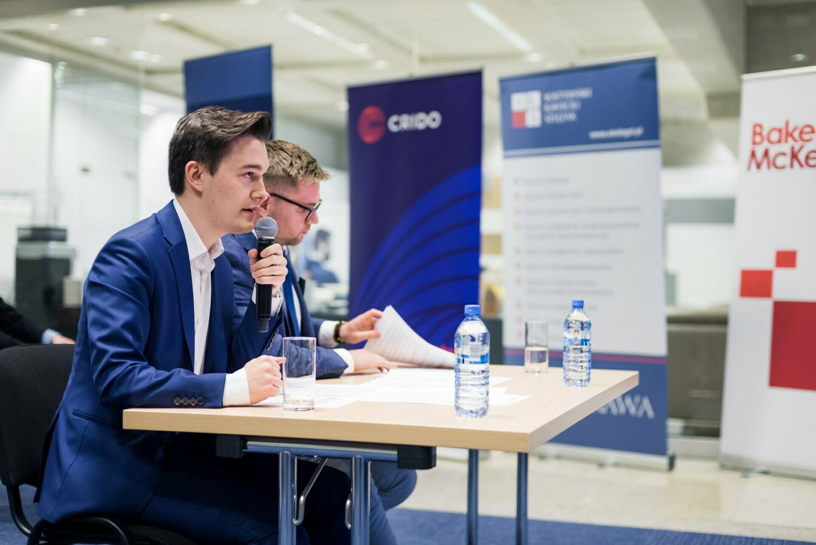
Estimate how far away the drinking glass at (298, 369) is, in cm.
151.6
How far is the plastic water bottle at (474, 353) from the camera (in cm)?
150.8
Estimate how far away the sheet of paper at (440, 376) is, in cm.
208.0
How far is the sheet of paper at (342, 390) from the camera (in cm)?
183.4
